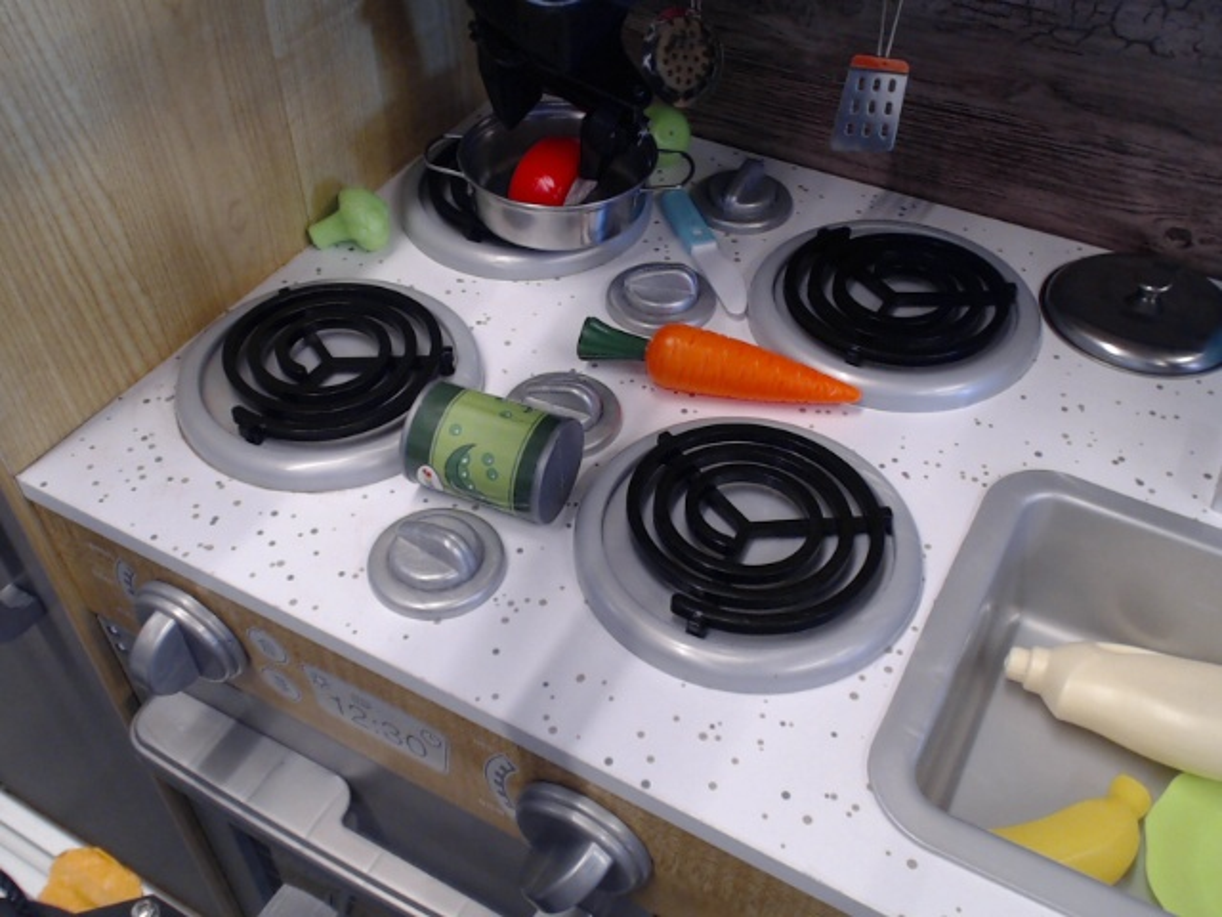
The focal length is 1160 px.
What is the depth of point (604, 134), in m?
0.529
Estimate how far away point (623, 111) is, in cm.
52.7
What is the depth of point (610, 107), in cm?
52.6
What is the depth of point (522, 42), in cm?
52.1
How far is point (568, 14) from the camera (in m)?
0.486
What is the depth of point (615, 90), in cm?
51.4
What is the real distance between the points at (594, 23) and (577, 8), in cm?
3.0
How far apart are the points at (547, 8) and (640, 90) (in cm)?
5.8
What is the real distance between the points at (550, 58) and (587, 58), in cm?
1.7
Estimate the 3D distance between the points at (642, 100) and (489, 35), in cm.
8.6
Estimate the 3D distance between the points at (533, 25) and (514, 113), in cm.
8.3
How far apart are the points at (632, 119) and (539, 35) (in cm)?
5.5
